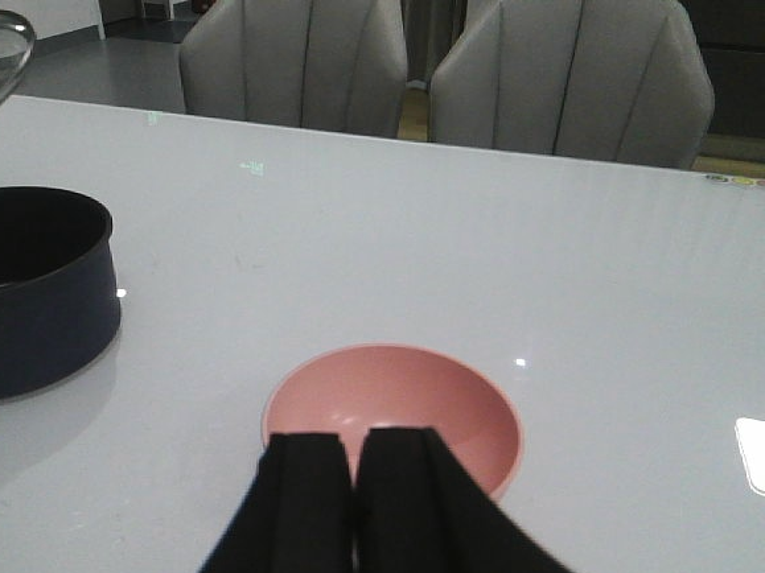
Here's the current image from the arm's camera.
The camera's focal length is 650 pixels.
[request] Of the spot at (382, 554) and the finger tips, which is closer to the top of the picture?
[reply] The finger tips.
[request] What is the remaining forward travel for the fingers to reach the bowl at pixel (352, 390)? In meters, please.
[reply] 0.253 m.
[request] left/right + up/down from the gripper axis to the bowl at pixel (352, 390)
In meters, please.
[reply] Right 0.003 m / down 0.118 m.
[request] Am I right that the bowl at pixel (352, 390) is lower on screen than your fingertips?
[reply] No.
